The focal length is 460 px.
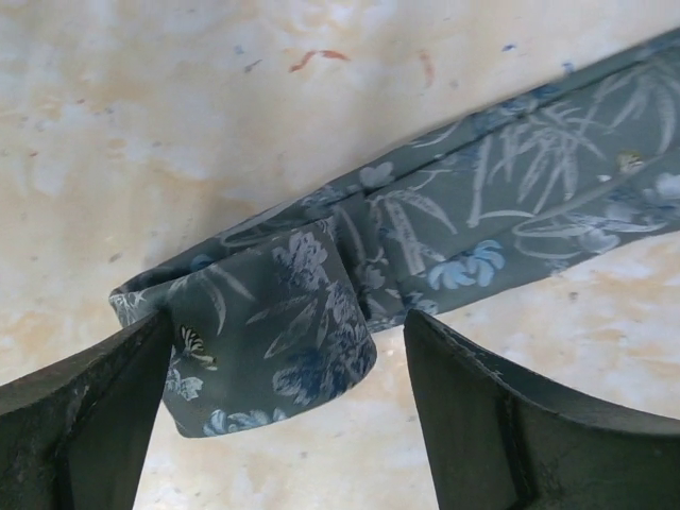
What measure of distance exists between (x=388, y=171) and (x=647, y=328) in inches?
5.04

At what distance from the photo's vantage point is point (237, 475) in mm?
204

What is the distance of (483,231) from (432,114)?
4.8 centimetres

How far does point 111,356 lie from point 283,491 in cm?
14.1

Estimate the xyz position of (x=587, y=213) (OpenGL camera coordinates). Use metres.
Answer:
(0.090, 0.015, -0.177)

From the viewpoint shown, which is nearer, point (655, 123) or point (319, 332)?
point (319, 332)

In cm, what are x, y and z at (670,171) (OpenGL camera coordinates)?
(12.2, 3.1, -17.9)

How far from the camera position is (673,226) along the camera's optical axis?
0.18 m

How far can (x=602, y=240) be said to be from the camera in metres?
0.18

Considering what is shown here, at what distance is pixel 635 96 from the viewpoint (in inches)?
7.05

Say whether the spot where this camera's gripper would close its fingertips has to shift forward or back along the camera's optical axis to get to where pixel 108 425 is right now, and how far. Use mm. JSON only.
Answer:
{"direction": "back", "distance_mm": 54}

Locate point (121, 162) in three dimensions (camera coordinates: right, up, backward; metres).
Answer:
(-0.086, 0.037, -0.174)

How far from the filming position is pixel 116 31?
0.17 meters

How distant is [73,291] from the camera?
18.3cm

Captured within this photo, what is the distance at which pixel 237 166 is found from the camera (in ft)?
0.58

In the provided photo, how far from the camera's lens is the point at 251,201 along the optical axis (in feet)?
0.59

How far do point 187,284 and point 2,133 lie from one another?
0.11 m

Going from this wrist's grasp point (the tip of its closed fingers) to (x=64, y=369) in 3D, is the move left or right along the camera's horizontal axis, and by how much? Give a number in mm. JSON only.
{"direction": "left", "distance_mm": 40}

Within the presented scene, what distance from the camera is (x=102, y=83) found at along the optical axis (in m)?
0.17

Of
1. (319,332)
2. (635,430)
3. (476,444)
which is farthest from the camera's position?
(319,332)

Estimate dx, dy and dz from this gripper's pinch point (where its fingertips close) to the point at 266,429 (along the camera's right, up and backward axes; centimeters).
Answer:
(-1.6, -5.6, -5.2)

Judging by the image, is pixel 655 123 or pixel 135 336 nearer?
pixel 135 336

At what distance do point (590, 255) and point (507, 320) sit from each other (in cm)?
4.0

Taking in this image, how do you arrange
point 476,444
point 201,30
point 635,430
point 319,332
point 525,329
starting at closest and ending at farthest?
point 635,430 < point 476,444 < point 319,332 < point 201,30 < point 525,329

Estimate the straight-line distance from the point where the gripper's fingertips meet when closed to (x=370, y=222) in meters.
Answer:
0.05
